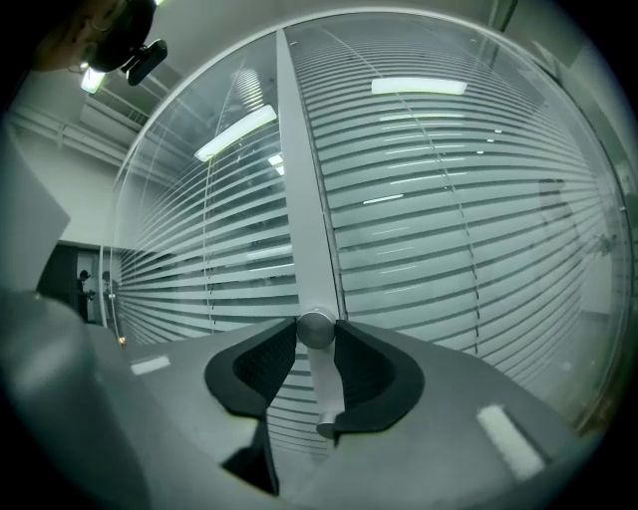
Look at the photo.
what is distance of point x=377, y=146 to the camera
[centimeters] 15.2cm.
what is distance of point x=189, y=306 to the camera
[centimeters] 20.0cm.
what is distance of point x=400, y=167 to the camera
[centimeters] 14.4cm.
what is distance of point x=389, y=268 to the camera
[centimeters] 13.9cm.
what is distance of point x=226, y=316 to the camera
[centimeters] 18.1cm.
